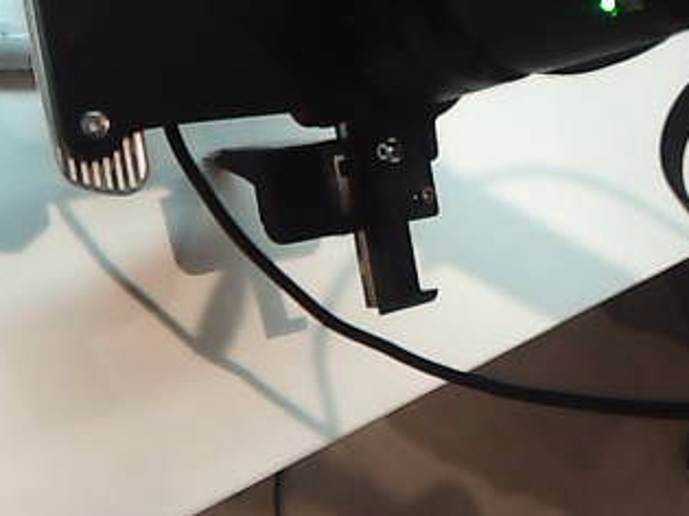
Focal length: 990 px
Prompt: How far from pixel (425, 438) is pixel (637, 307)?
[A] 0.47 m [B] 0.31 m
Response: A

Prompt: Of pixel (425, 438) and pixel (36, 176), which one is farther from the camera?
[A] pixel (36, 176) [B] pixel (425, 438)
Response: B

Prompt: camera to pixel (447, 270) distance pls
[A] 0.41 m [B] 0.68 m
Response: A

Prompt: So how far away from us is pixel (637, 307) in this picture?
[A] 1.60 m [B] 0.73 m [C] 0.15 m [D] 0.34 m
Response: A

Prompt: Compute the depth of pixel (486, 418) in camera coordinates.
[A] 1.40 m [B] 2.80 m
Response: A

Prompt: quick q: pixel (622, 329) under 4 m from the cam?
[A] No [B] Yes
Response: B

